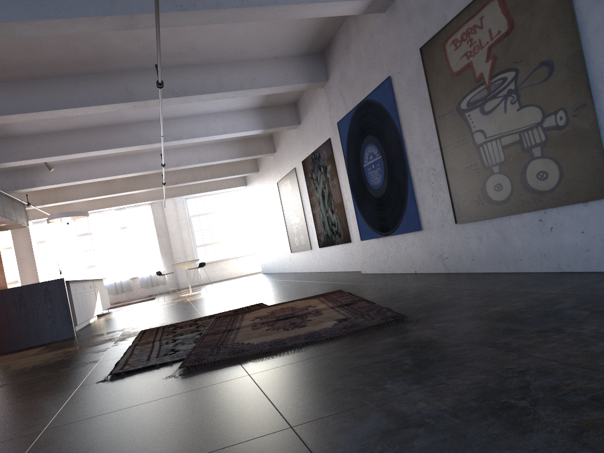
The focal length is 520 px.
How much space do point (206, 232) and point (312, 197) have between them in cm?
1163

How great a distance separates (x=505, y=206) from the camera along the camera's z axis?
5.20 m

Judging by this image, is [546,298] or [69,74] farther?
[69,74]

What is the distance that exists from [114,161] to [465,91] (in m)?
10.7

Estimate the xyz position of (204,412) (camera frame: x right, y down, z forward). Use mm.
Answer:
(-562, 825, 2466)

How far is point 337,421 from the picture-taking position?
1977 millimetres

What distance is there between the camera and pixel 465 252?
19.9 feet

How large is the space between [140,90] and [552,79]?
6346mm

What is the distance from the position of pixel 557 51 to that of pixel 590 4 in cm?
43

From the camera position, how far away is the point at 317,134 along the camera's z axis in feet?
36.2

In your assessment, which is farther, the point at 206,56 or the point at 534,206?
the point at 206,56

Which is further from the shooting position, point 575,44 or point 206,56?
point 206,56

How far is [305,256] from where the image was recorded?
1387cm

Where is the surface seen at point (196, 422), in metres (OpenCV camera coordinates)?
(-0.57, 0.83, 2.34)

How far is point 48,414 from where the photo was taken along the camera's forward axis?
3.11 meters

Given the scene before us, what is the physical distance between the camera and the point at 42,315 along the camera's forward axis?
8.20 m

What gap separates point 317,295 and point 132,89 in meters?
4.54

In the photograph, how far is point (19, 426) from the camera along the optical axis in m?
2.96

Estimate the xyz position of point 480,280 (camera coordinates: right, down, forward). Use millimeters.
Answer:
(1554, 423, 5194)

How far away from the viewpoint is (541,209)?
4.74 m

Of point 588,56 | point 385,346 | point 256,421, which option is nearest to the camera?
point 256,421

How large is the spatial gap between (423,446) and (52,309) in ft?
26.6

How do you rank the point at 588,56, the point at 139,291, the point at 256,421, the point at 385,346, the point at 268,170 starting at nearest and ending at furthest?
the point at 256,421 < the point at 385,346 < the point at 588,56 < the point at 268,170 < the point at 139,291
